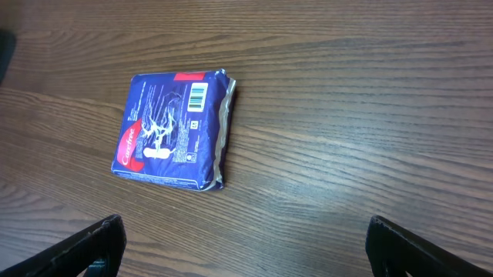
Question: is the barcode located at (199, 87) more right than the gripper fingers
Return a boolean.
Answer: false

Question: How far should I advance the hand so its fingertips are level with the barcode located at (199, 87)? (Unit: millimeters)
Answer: 193

